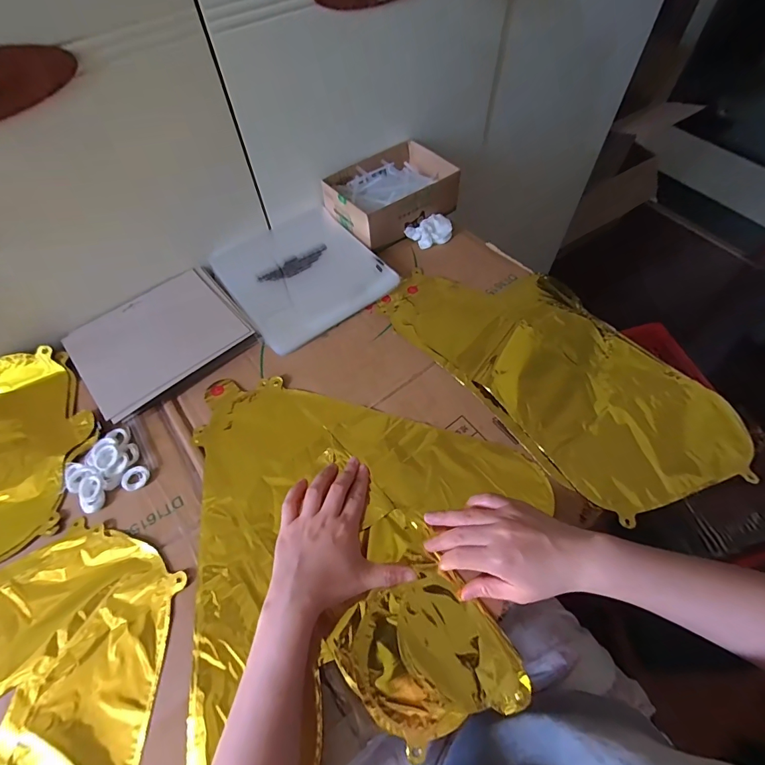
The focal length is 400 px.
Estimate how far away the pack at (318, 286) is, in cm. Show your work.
Edges: (242, 311), (359, 240)
Actual span ≈ 20.0 cm
Span in pixels = sqrt((359 - 242)^2 + (311 - 240)^2) = 137 px
Distance from the camera = focal length * actual span / span in pixels = 400 * 20.0 / 137 = 58.4 cm
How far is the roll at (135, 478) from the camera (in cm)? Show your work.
Edges: (121, 479), (149, 478)
Actual span ≈ 3.1 cm
Span in pixels = sqrt((149 - 121)^2 + (479 - 478)^2) = 28 px
Distance from the camera = focal length * actual span / span in pixels = 400 * 3.1 / 28 = 44.3 cm
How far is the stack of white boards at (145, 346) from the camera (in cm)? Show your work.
Edges: (85, 385), (222, 295)
Actual span ≈ 21.7 cm
Span in pixels = sqrt((222 - 85)^2 + (385 - 295)^2) = 164 px
Distance from the camera = focal length * actual span / span in pixels = 400 * 21.7 / 164 = 52.9 cm
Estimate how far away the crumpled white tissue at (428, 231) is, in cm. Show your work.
Edges: (407, 238), (449, 219)
Actual span ≈ 7.1 cm
Span in pixels = sqrt((449 - 407)^2 + (238 - 219)^2) = 46 px
Distance from the camera = focal length * actual span / span in pixels = 400 * 7.1 / 46 = 61.7 cm
